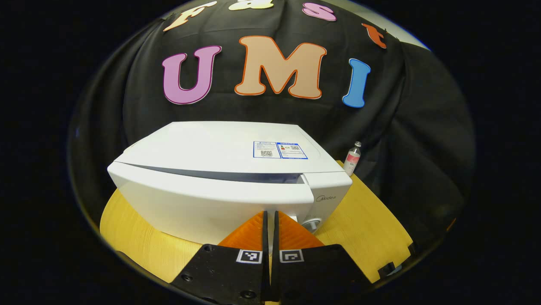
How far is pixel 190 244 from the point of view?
221 millimetres

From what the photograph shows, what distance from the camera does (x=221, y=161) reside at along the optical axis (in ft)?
0.561

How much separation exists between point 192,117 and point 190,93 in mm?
123

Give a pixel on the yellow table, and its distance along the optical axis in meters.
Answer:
(366,221), 0.314 meters

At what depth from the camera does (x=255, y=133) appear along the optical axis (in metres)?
0.279

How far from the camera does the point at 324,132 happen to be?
59.1 centimetres

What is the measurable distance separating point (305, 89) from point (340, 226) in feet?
1.869

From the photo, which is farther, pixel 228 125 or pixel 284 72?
pixel 284 72

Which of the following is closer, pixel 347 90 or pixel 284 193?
pixel 284 193

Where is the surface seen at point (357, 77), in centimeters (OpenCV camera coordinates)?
(41.0, -40.7, 45.8)

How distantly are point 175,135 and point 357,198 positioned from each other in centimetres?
60.8

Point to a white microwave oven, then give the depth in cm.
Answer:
(220, 152), 19.2 cm

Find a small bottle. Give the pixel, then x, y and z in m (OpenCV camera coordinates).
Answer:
(352,158), at (0.338, 0.026, 0.491)

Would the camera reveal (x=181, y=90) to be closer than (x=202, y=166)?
No

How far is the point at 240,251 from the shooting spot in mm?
62

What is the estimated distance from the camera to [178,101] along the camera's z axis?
19.15 inches

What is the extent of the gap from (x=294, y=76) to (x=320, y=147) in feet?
1.296

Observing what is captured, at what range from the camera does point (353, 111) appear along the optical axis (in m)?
0.545

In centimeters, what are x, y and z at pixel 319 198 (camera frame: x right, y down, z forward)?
(6.4, 6.9, 16.3)

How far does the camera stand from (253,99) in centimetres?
50.2
